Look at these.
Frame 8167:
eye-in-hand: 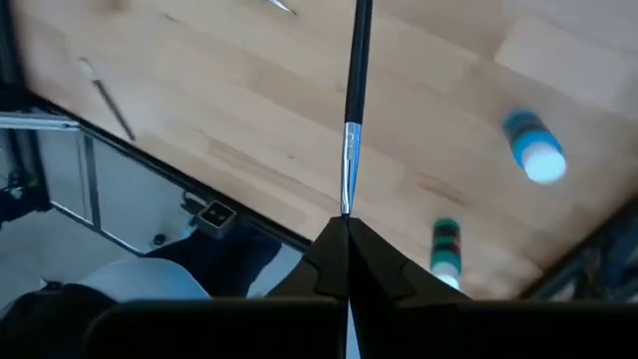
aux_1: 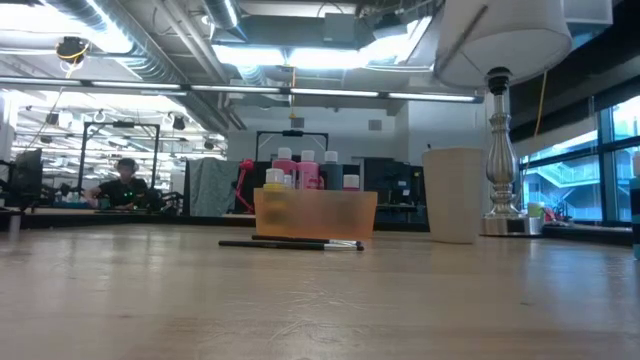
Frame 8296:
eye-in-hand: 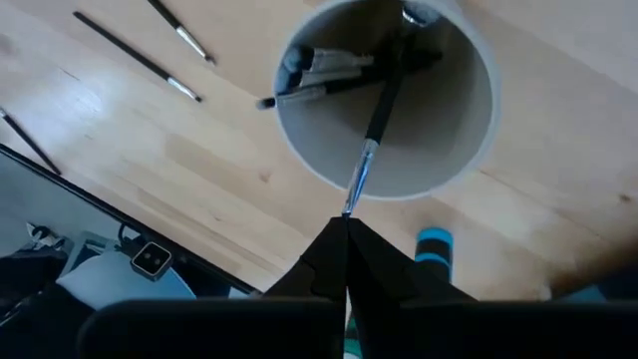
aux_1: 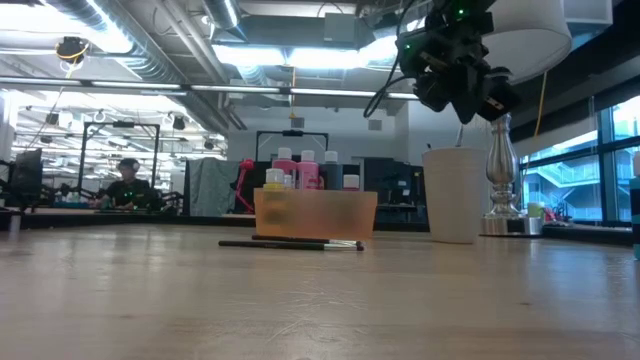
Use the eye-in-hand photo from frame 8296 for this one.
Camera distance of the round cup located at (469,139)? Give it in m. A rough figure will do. Close to 0.13 metres.
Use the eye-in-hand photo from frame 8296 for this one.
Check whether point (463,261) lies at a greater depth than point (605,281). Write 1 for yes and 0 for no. 1
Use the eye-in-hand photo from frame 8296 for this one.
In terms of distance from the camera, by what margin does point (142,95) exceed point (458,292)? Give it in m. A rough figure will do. Close to 0.28 metres.
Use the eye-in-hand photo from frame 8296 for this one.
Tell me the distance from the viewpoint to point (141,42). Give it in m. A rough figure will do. I'd estimate 0.30 metres.
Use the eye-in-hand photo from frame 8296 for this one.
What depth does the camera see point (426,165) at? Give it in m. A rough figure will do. Maybe 0.15 metres.
